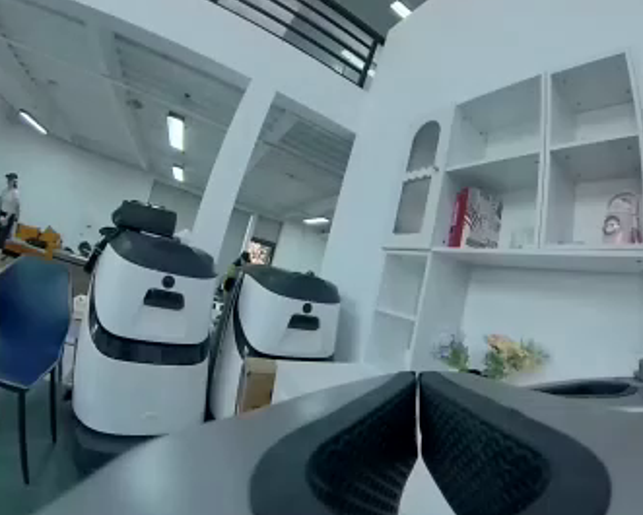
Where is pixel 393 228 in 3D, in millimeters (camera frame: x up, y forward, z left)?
(121, 1191, -295)

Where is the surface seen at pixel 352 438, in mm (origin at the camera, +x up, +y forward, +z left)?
(-49, 75, -6)

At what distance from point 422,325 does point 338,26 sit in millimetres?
2878

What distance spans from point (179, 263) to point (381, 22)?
12.686 ft

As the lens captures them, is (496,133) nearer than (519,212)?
No

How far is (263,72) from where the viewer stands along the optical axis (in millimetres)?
2042

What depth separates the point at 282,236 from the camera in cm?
619.0

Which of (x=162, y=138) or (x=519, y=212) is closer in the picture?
(x=519, y=212)

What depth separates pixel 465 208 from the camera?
94.2 cm

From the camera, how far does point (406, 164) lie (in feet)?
3.940

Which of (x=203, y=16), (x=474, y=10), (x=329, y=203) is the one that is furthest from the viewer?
(x=329, y=203)

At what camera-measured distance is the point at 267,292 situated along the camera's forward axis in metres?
1.455

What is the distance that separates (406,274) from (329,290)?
485 mm

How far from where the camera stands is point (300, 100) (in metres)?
2.176

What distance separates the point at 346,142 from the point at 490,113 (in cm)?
206.9

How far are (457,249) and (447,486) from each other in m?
0.881

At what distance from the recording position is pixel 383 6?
3.054 m

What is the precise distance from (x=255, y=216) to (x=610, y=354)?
606.5 cm

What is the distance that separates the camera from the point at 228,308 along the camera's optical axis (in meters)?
1.638

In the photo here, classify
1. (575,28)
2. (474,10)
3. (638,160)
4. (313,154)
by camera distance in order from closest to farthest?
(638,160)
(575,28)
(474,10)
(313,154)

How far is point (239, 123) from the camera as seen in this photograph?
2.018 metres

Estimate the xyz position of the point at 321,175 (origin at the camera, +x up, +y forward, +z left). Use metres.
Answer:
(1.148, 4.115, 0.027)

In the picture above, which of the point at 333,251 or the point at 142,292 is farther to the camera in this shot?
the point at 333,251
